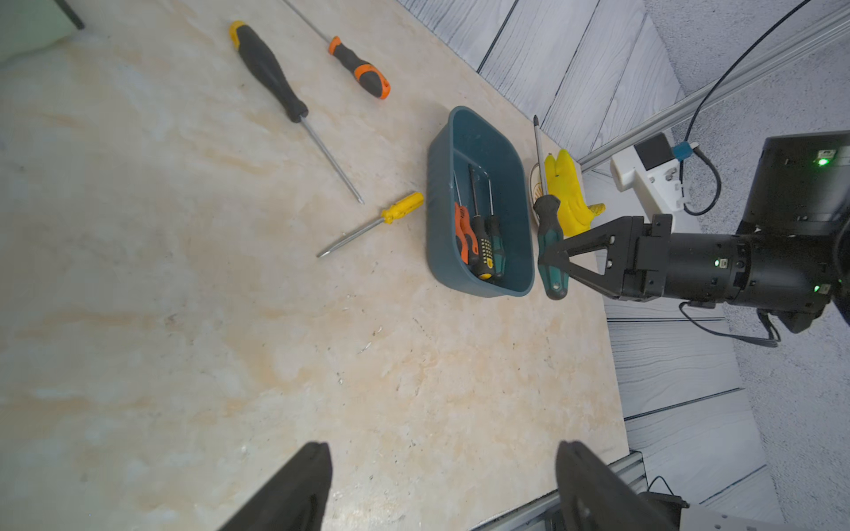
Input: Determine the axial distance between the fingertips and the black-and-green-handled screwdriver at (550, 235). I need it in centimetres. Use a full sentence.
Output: Projected onto the approach axis, the distance from the fingertips to the black-and-green-handled screwdriver at (550, 235) comes to 22.8 cm.
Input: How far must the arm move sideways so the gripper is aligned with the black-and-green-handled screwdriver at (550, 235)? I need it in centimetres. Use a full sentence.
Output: In the left-right direction, the black-and-green-handled screwdriver at (550, 235) is displaced from the claw by 11.9 cm right.
